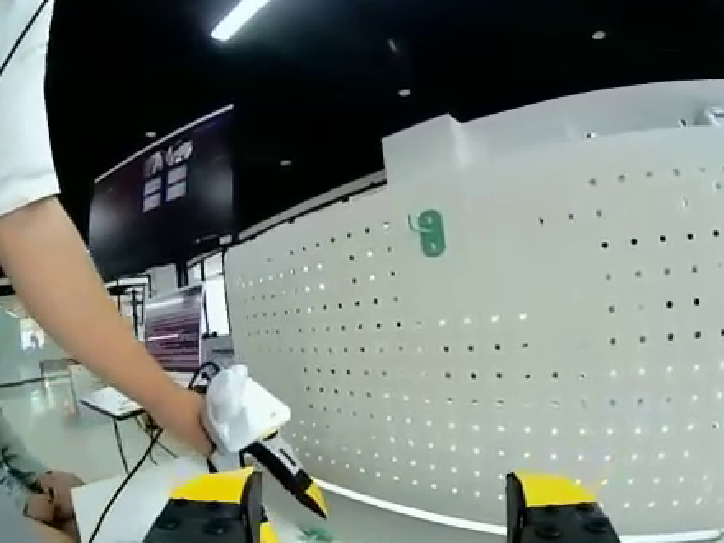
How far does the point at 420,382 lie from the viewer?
33.2 centimetres

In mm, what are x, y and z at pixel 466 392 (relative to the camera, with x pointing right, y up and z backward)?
(98, -112, -301)

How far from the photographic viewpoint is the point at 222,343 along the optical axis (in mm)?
3669

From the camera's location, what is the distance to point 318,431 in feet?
1.412

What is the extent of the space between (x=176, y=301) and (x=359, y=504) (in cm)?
72.8

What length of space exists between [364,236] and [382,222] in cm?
2.7

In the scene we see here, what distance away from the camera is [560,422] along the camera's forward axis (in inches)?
9.53

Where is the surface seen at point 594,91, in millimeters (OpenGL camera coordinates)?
(1852, 1550, -2097)

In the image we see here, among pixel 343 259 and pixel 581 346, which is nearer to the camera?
pixel 581 346

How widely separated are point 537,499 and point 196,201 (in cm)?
82.0

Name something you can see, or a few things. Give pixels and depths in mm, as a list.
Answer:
- plate (571, 336): 242 mm

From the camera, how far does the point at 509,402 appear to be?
0.899 ft

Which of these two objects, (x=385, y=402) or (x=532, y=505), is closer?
(x=532, y=505)

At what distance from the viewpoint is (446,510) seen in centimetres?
30.6

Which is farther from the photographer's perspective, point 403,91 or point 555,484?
point 403,91

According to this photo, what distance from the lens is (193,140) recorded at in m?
0.753

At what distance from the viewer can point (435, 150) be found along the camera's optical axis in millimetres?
2859

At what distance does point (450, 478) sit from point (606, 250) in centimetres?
26.8
